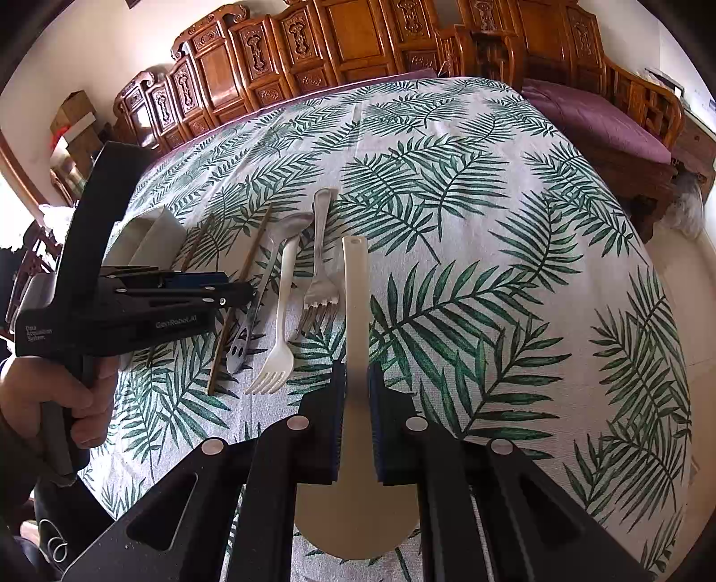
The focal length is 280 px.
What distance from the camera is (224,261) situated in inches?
9.94

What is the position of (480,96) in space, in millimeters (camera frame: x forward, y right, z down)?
(351, 222, -367)

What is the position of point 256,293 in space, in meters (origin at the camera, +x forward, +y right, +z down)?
(0.218, -0.082, -0.007)

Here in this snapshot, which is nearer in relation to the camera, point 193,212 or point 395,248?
point 395,248

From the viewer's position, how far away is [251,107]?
1.034 metres

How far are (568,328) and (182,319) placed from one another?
225 mm

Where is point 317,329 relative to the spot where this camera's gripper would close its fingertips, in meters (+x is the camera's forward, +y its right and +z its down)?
(0.057, -0.028, -0.018)

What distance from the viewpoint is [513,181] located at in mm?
218

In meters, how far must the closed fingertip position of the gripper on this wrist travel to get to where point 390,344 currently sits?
0.045

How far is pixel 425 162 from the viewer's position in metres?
0.259

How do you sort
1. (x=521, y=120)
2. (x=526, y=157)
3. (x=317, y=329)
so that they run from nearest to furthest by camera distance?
1. (x=317, y=329)
2. (x=526, y=157)
3. (x=521, y=120)

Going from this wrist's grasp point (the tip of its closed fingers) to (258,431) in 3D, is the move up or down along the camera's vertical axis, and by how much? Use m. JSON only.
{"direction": "down", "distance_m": 0.047}

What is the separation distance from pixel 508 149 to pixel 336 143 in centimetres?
22.3

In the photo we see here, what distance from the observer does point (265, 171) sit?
0.338 metres

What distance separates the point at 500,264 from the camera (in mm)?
177

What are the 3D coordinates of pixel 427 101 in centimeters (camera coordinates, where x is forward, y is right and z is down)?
(36.3, 12.0, -33.7)

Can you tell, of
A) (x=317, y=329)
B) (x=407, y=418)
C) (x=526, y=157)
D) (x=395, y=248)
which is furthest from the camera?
(x=526, y=157)

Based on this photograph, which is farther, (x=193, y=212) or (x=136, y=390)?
(x=193, y=212)

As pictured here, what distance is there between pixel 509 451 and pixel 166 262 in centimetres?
35.6

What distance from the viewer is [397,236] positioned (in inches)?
8.38

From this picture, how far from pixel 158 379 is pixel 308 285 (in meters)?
0.168

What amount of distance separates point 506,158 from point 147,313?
0.336m

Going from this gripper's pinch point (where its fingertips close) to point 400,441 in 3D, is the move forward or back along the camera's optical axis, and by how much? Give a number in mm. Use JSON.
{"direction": "back", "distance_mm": 54}

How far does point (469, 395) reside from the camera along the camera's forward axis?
139 mm

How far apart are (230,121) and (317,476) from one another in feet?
4.951

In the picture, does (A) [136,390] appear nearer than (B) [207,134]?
Yes

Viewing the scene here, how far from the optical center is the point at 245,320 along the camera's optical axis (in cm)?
20.6
